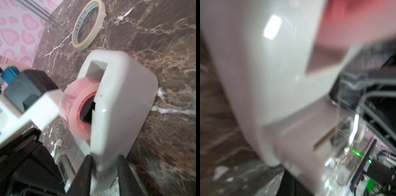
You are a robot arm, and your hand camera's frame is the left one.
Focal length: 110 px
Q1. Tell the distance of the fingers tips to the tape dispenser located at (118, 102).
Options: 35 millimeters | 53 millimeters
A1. 53 millimeters

